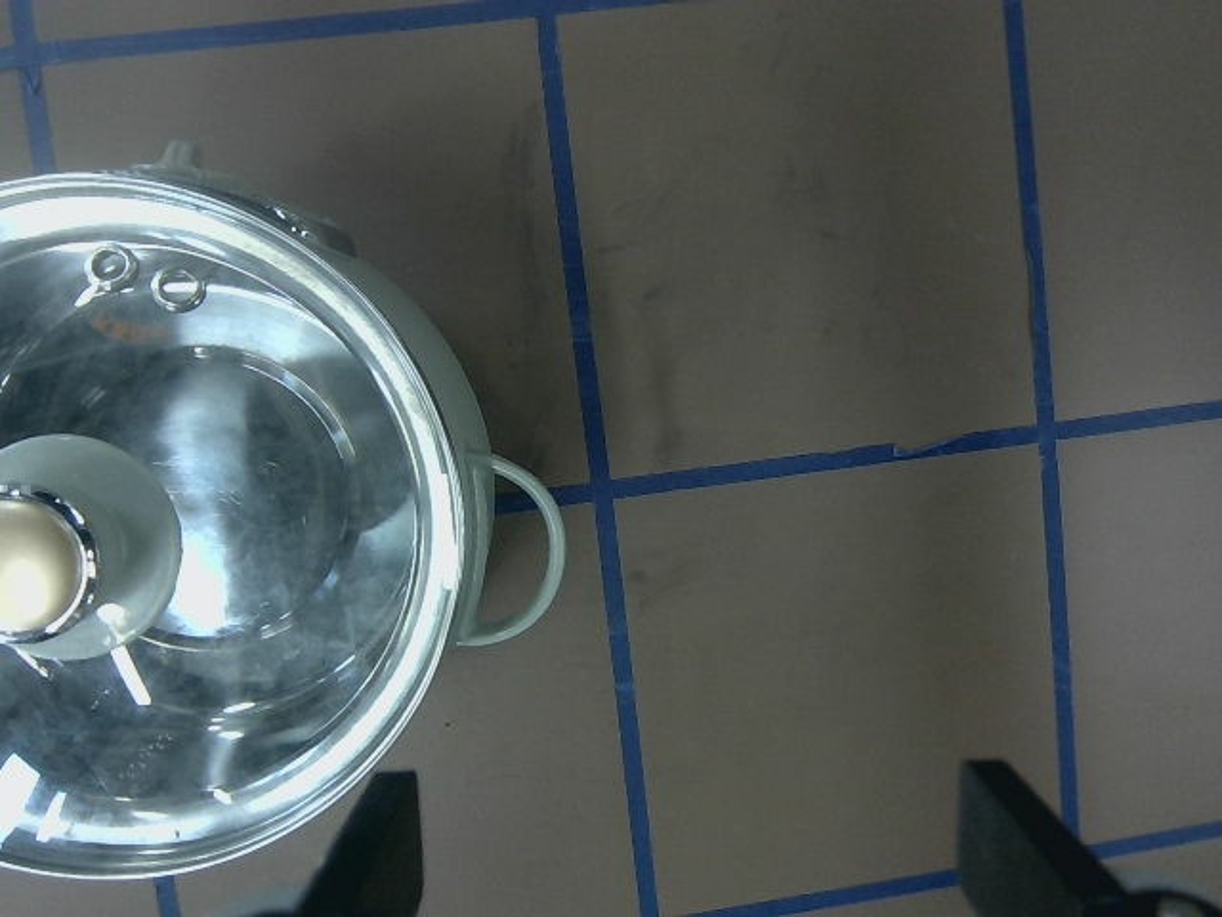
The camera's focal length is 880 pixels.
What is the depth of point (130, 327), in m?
0.336
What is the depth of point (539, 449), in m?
0.442
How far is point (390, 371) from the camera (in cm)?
30.4
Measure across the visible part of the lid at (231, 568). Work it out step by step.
Actual size ≈ 22.5 cm
Edges: (231, 205), (231, 854)
Apparent size = 854 - 205 = 649 px
